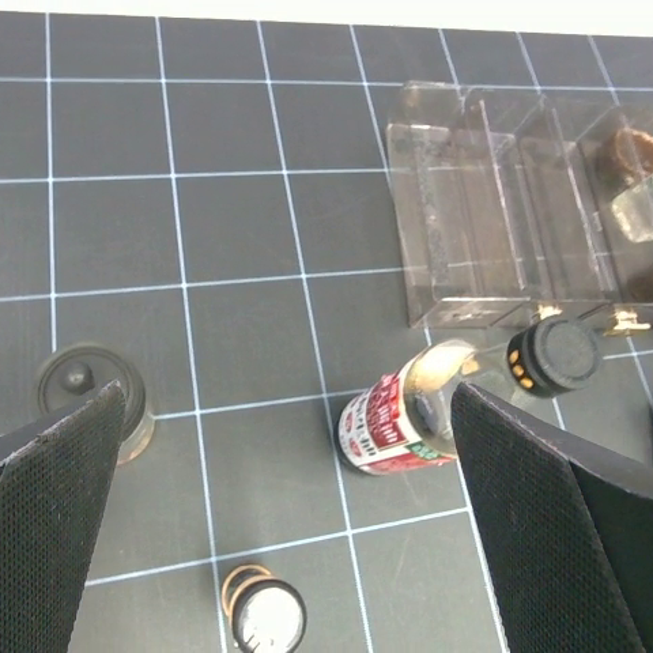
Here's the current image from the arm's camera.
Judging by the image, how wide do you think the black cap at pixel (553, 359) is (cm)? 3.5cm
